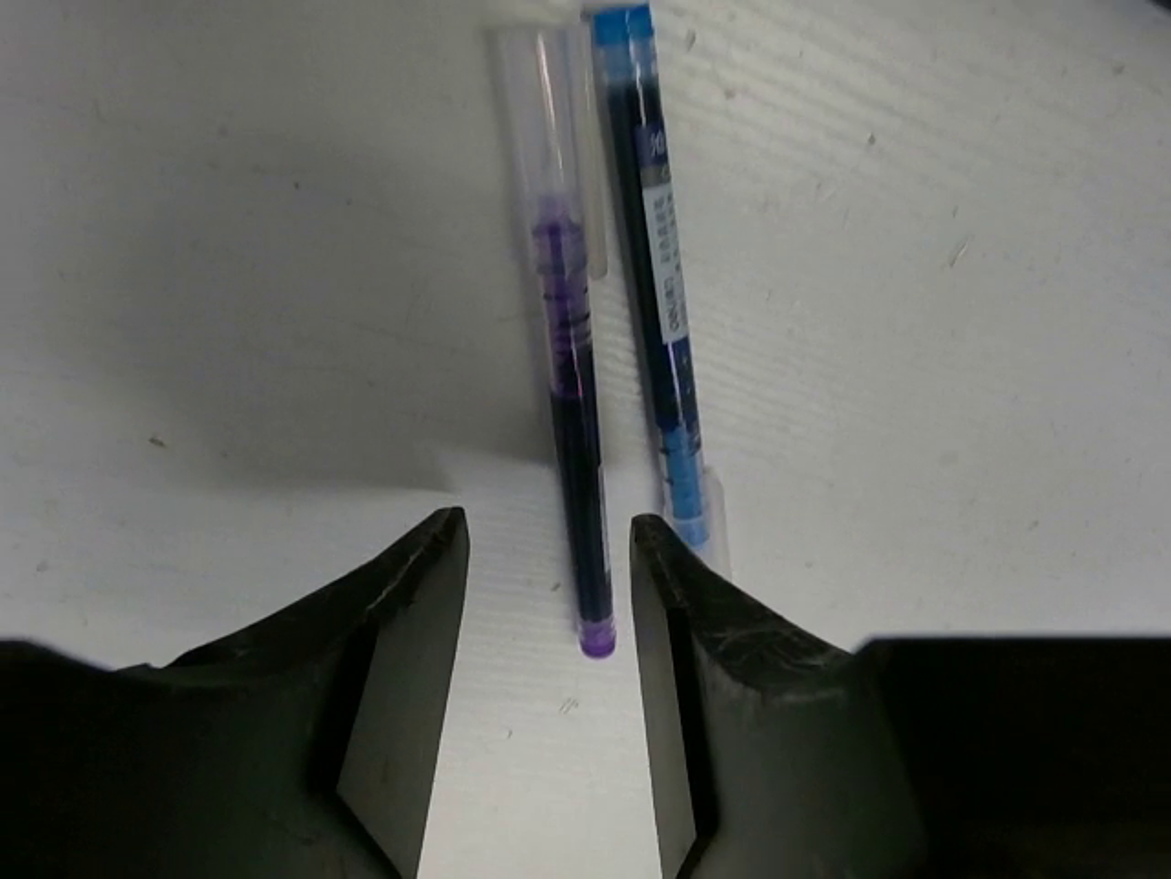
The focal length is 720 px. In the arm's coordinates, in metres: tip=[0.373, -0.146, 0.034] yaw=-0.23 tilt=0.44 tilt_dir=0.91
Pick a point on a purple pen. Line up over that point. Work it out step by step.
Purple pen: at (571, 422)
Spot straight below the gripper: (534, 484)
Offset right in the picture ≈ 0.007 m
Offset up in the picture ≈ 0.019 m
Picture right, in the arm's axes = (cos(yaw), sin(yaw)) = (cos(-0.23), sin(-0.23)) = (0.974, -0.228)
Picture up, in the arm's axes = (-sin(yaw), cos(yaw)) = (0.228, 0.974)
Move = offset right · picture right + offset up · picture up = 0.007 · (0.974, -0.228) + 0.019 · (0.228, 0.974) = (0.011, 0.017) m
Target = tip + move = (0.373, -0.146) + (0.011, 0.017) = (0.384, -0.129) m
Distance to move = √(0.011² + 0.017²) = 0.02025 m
Lined up before moving (within 0.02 m)? 0.02025 ≥ 0.02, so no
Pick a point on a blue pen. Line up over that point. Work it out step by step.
Blue pen: at (657, 275)
Spot straight below the gripper: (534, 484)
Offset right in the picture ≈ 0.022 m
Offset up in the picture ≈ 0.049 m
Picture right, in the arm's axes = (cos(yaw), sin(yaw)) = (cos(-0.23), sin(-0.23)) = (0.974, -0.228)
Picture up, in the arm's axes = (-sin(yaw), cos(yaw)) = (0.228, 0.974)
Move = offset right · picture right + offset up · picture up = 0.022 · (0.974, -0.228) + 0.049 · (0.228, 0.974) = (0.033, 0.043) m
Target = tip + move = (0.373, -0.146) + (0.033, 0.043) = (0.406, -0.103) m
Distance to move = √(0.033² + 0.043²) = 0.054 m
Lined up before moving (within 0.02 m)? 0.054 ≥ 0.02, so no
